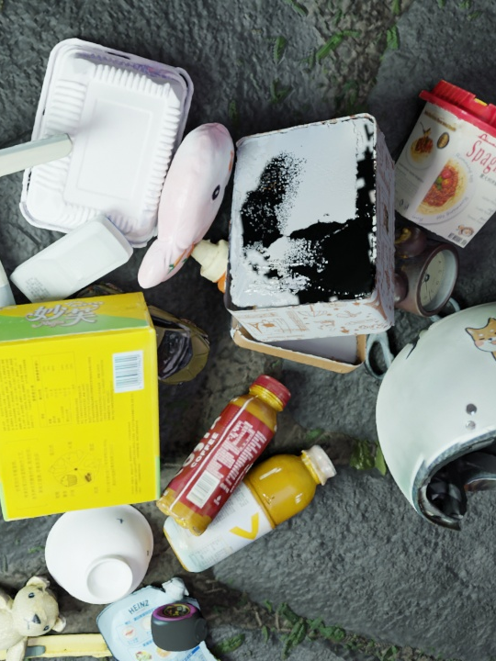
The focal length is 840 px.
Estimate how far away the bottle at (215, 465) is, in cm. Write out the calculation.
Endpoints: (279, 381), (175, 521)
Actual size: about 17.8 cm
Size in the image = sqrt((279 - 175)^2 + (521 - 381)^2) = 174 px
Depth = focal length * actual size / size in the image = 840 * 17.8 / 174 = 85.9 cm
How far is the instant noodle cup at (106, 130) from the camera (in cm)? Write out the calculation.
Endpoints: (111, 49), (65, 233)
Actual size: about 17.3 cm
Size in the image = sqrt((111 - 65)^2 + (233 - 49)^2) = 190 px
Depth = focal length * actual size / size in the image = 840 * 17.3 / 190 = 76.5 cm
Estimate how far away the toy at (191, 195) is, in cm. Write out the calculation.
Endpoints: (210, 122), (156, 286)
Actual size: about 15.7 cm
Size in the image = sqrt((210 - 156)^2 + (286 - 122)^2) = 173 px
Depth = focal length * actual size / size in the image = 840 * 15.7 / 173 = 76.2 cm
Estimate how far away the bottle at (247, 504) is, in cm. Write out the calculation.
Endpoints: (173, 551), (330, 459)
Actual size: about 19.3 cm
Size in the image = sqrt((330 - 173)^2 + (551 - 459)^2) = 182 px
Depth = focal length * actual size / size in the image = 840 * 19.3 / 182 = 89.1 cm
